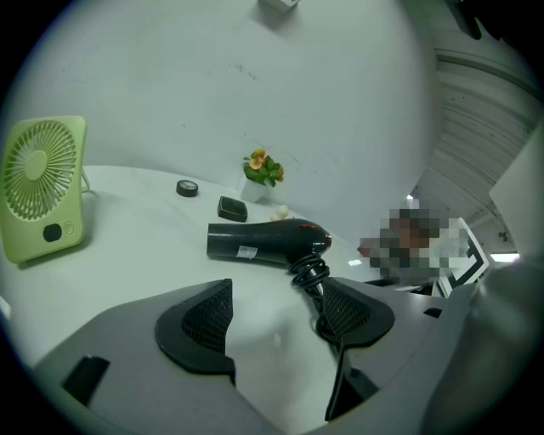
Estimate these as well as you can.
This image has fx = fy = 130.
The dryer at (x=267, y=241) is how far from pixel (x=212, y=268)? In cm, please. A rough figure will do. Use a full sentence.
As the crow flies, pixel (x=212, y=268) to the dryer at (x=267, y=241) is 9 cm.
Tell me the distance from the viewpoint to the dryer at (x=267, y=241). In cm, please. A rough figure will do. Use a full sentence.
The picture puts the dryer at (x=267, y=241) at a depth of 19 cm.
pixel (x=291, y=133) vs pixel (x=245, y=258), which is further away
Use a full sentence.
Between pixel (x=291, y=133) and pixel (x=245, y=258), the more distant from the lens is pixel (x=291, y=133).
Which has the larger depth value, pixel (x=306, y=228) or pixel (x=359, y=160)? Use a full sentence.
Of the two, pixel (x=306, y=228) and pixel (x=359, y=160), the farther is pixel (x=359, y=160).
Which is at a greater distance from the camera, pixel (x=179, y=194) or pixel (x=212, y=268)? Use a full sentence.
Seen from the camera, of pixel (x=179, y=194) and pixel (x=212, y=268) the further one is pixel (x=179, y=194).
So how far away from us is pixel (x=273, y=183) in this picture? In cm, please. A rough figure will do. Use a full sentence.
Relative to the camera, pixel (x=273, y=183) sits at a depth of 36 cm.
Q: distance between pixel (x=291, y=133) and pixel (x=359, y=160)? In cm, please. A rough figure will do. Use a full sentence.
Taking depth into account, pixel (x=291, y=133) and pixel (x=359, y=160) are 39 cm apart.
